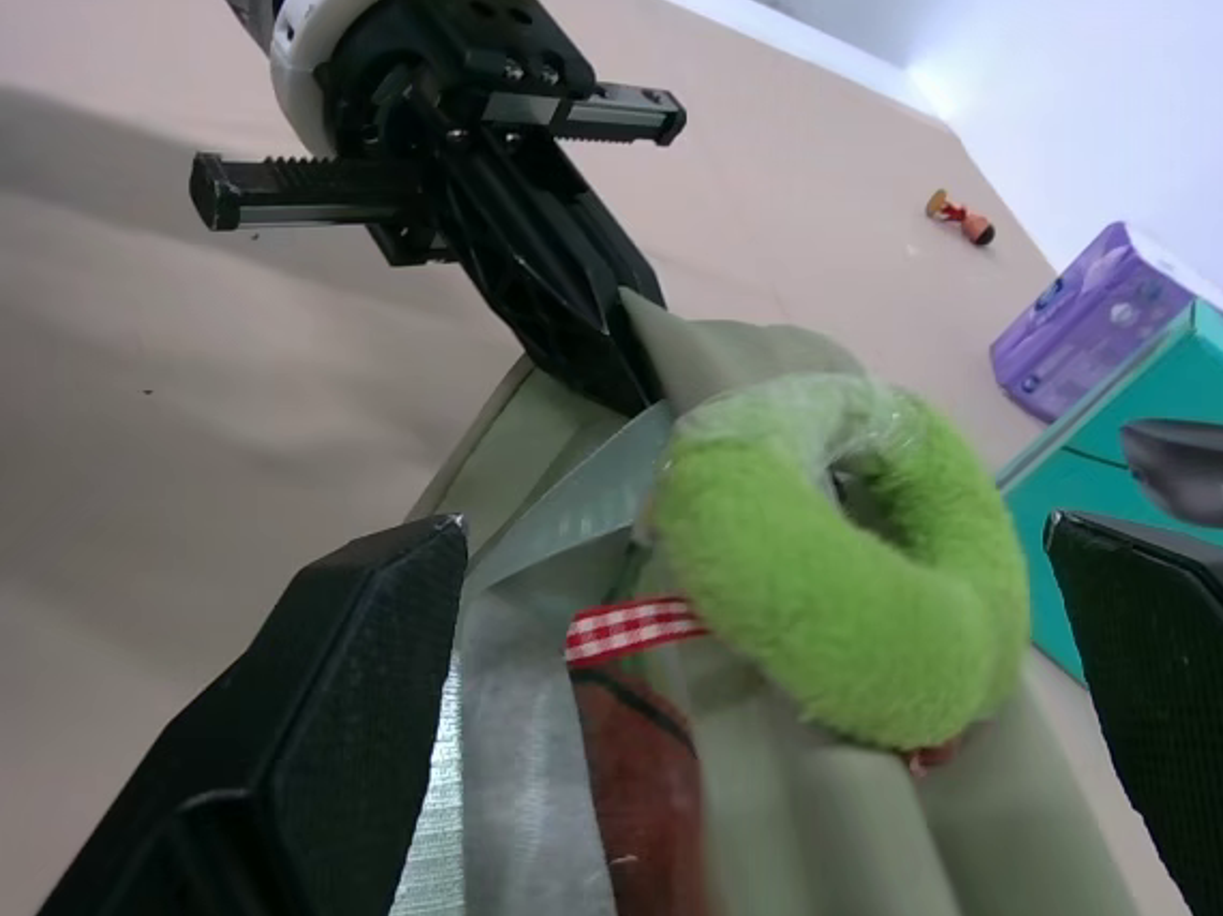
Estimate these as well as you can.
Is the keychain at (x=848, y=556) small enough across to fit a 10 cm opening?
Yes.

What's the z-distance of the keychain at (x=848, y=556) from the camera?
Roughly 11.4 cm.

